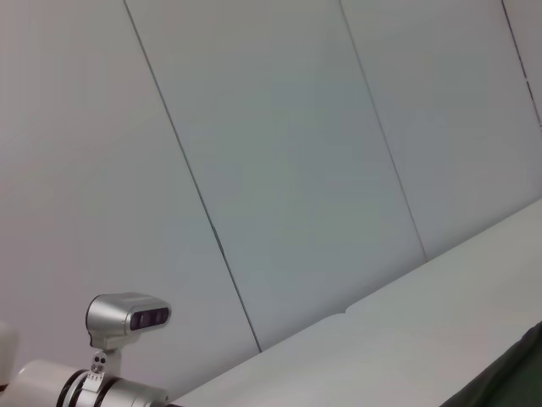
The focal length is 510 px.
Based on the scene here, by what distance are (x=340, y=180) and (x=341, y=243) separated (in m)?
0.120

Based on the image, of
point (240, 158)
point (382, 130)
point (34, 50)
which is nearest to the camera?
point (34, 50)

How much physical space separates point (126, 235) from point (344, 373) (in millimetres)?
392

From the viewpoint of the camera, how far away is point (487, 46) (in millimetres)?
1096

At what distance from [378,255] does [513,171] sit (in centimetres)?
38.0

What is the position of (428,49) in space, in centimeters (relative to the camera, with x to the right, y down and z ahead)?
(30.7, -31.4, 104.2)

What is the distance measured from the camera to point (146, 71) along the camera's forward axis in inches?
32.50

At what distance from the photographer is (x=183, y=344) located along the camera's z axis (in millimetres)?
849

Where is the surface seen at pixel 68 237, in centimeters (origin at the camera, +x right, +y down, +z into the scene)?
(-31.4, 4.9, 78.1)

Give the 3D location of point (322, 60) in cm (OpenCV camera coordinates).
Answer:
(8.6, -26.8, 95.1)

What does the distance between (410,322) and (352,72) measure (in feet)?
1.567

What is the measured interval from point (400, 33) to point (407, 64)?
0.199 feet

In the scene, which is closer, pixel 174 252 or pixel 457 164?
pixel 174 252

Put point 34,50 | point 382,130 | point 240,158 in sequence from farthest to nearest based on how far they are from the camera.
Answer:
point 382,130 → point 240,158 → point 34,50

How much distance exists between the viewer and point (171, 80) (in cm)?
84.2

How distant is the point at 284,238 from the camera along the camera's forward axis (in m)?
0.921

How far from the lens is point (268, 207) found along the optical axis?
2.981ft

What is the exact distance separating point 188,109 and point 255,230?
0.234 meters

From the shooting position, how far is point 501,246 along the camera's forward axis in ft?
3.084

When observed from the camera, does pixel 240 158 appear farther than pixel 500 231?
No

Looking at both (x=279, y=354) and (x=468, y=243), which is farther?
(x=468, y=243)

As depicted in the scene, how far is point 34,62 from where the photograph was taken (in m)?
0.763

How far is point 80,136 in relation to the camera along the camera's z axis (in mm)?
787
